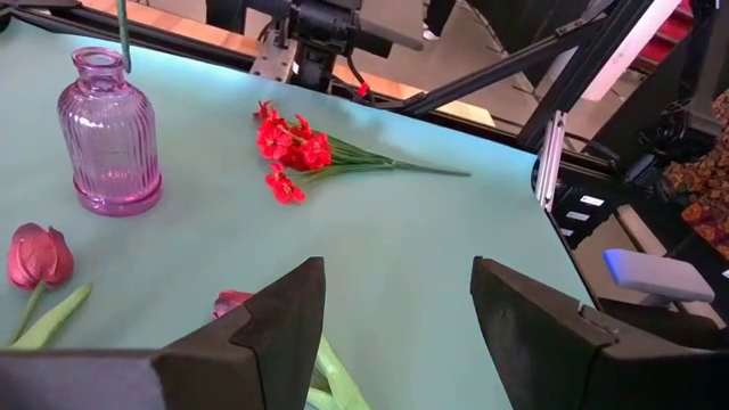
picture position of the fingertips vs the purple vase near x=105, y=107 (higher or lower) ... Lower.
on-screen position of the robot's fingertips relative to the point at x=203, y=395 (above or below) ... Above.
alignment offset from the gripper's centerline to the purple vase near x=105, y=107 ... 19.5 cm to the left, 3.4 cm up.
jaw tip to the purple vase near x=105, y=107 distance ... 26.0 cm.
